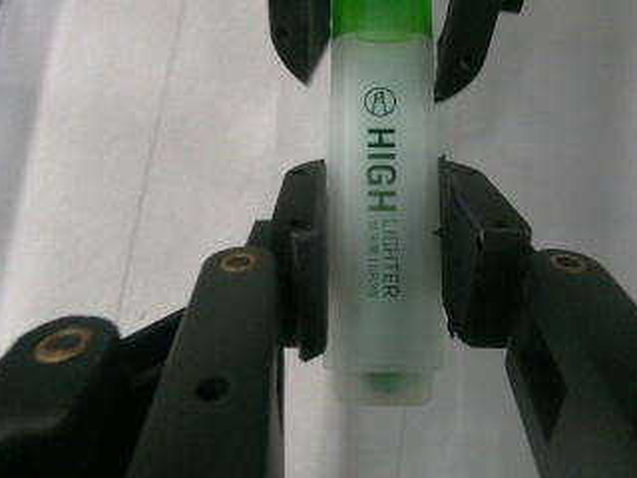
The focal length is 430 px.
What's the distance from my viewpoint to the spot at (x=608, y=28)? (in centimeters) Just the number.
13

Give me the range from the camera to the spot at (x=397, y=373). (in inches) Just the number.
3

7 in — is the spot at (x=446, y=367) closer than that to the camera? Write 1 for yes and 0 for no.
1

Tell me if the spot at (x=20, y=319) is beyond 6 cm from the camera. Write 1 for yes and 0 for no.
1

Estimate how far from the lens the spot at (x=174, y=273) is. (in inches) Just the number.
5

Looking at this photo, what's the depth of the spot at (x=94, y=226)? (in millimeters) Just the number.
145

